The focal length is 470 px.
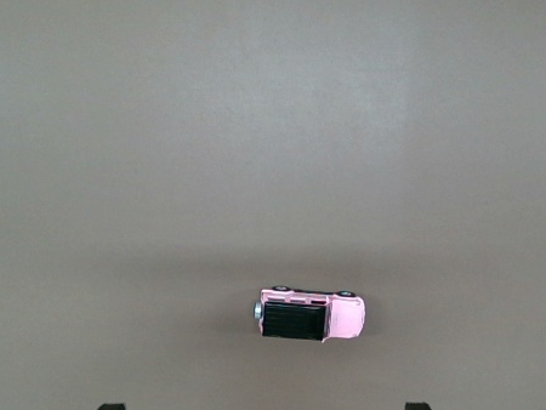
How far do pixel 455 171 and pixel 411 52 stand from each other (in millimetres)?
146

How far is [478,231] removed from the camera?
55.5cm

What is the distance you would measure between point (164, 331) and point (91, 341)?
9.4 cm

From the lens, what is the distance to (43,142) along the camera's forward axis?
1.872 feet

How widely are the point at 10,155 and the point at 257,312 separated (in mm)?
347

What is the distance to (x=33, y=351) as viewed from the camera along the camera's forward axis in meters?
0.60

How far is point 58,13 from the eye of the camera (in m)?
0.56

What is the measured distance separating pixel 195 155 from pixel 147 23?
6.17 inches

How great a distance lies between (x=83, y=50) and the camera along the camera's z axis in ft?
1.83

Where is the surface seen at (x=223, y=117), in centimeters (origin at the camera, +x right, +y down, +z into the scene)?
(-5.7, -10.1, 55.7)

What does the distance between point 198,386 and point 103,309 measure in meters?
0.15

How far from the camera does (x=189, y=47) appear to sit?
0.55 meters

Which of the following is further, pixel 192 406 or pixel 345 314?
pixel 192 406

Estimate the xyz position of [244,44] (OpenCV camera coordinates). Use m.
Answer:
(-0.032, -0.182, 0.548)

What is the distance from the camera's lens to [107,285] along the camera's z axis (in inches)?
22.99

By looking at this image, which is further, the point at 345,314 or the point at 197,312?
the point at 197,312

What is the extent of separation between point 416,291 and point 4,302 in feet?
1.68

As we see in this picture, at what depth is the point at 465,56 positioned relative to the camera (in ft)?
1.76

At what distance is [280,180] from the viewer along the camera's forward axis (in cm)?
56.1

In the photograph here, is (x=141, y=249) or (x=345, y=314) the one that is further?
(x=141, y=249)

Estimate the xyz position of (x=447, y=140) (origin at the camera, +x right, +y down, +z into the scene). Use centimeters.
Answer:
(20.4, -7.6, 54.7)
